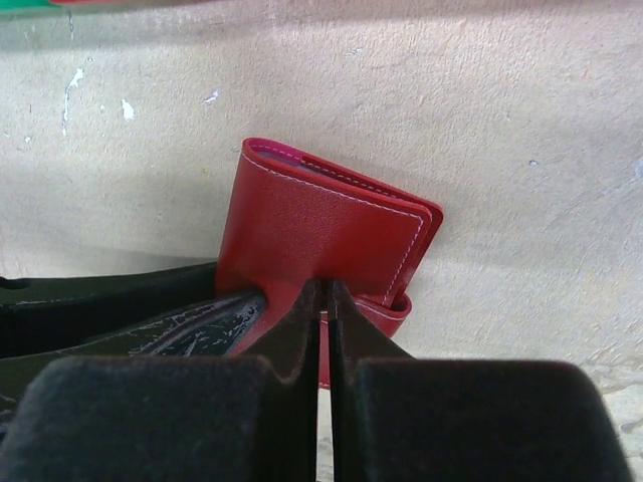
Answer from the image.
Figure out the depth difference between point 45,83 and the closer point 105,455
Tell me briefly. Depth-wise, point 45,83 exceeds point 105,455 by 4.9 in.
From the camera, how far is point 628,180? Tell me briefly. The estimated depth of point 628,180 from the camera is 5.2 in.
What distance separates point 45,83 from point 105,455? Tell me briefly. Going straight from point 45,83 to point 105,455 covers 6.9 in.
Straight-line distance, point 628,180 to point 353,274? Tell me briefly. The vector from point 628,180 to point 353,274 has a length of 3.9 in.
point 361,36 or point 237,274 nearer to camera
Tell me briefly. Of point 237,274 and point 361,36, the one nearer the lens is point 361,36.
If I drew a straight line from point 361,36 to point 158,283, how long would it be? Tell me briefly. Taking depth into account, point 361,36 and point 158,283 are 4.4 in apart.
